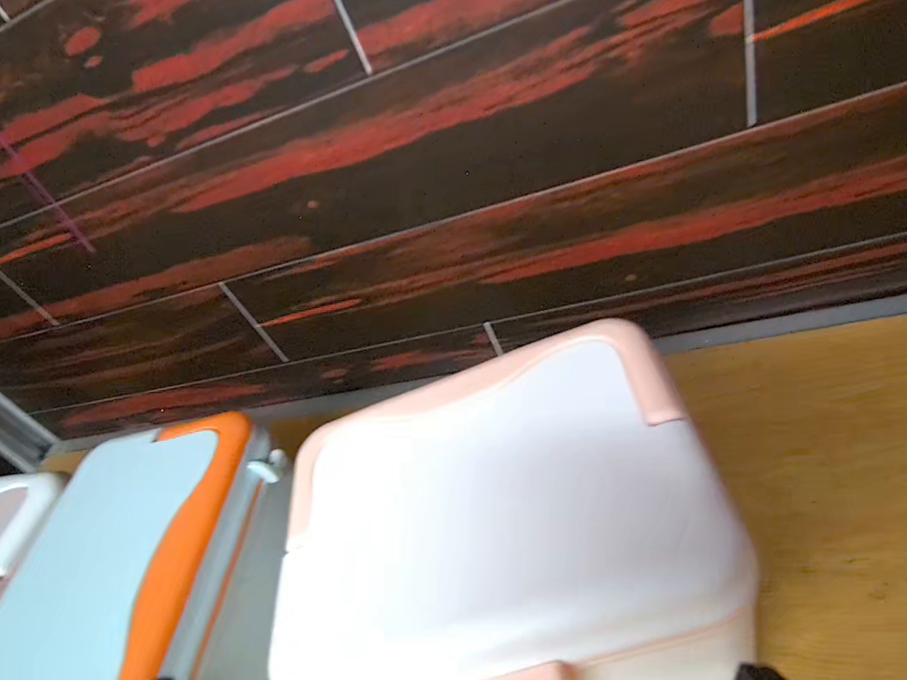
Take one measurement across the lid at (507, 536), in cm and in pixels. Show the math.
Actual size ≈ 20.5 cm
Edges: (274, 628), (708, 458)
Size in pixels = √((708 − 274)² + (628 − 458)²) = 466 px
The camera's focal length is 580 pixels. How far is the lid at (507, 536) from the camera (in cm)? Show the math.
Distance from the camera = focal length × actual size ÷ size in pixels = 580 × 20.5 ÷ 466 = 25.5 cm
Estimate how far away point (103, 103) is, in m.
0.433
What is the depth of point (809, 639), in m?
0.322
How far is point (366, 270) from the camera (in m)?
0.513
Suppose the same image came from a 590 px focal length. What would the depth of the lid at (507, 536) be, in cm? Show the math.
Distance from the camera = focal length × actual size ÷ size in pixels = 590 × 20.5 ÷ 466 = 26.0 cm
